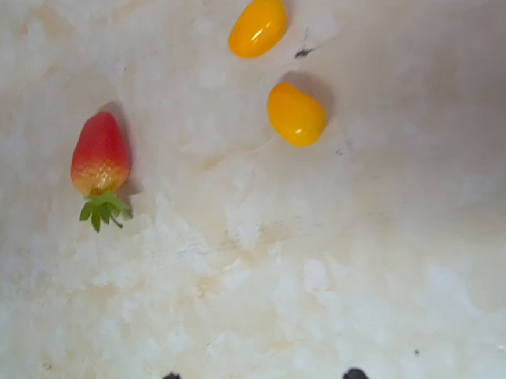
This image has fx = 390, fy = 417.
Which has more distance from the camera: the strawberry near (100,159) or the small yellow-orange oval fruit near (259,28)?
the strawberry
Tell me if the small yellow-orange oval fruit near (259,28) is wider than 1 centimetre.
yes
